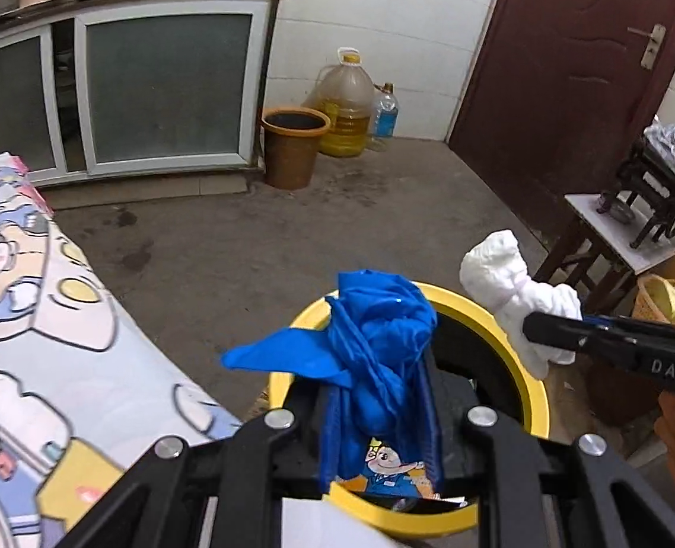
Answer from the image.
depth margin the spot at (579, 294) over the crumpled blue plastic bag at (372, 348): 43.0 in
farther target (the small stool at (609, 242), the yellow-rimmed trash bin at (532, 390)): The small stool
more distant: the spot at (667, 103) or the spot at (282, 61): The spot at (282, 61)
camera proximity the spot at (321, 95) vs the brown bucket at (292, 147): The brown bucket at (292, 147)
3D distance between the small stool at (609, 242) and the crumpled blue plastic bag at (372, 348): 35.0 in
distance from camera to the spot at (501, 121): 60.9 in
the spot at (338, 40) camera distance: 56.6 in
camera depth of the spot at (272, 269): 41.7 in
